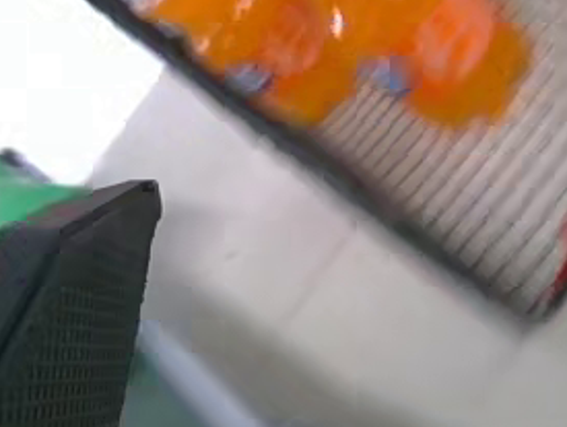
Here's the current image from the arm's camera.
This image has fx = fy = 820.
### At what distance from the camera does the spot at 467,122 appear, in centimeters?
35.9 centimeters

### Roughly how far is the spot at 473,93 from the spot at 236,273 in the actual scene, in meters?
0.171 meters

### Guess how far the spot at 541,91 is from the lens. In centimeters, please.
33.2 centimeters

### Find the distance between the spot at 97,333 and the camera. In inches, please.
3.4 inches

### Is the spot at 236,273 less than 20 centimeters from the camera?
no

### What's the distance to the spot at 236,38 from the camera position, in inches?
16.7 inches

